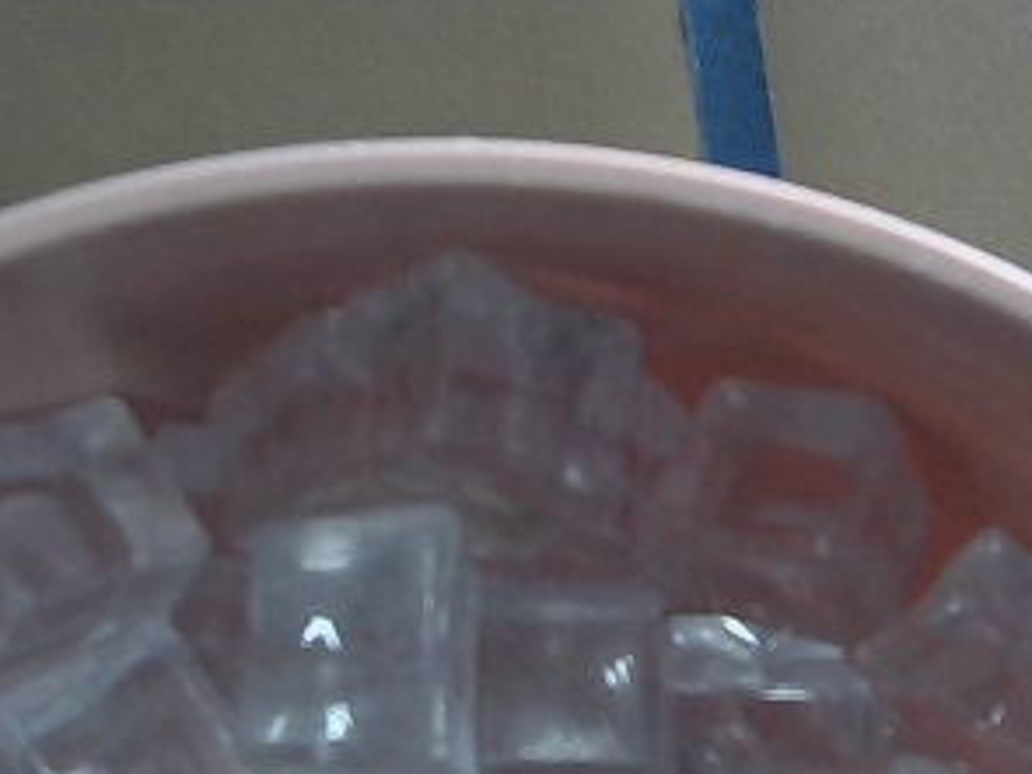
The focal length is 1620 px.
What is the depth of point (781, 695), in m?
0.173
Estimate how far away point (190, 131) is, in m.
0.216
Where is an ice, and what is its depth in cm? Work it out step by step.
Position in the image: (785, 516)
Opposite edges: (658, 477), (925, 534)
Span in pixels = sqrt((925 - 658)^2 + (534 - 477)^2) = 273 px
True span ≈ 3.0 cm
Depth = focal length * true span / span in pixels = 1620 * 3.0 / 273 = 17.8 cm
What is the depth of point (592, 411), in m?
0.159
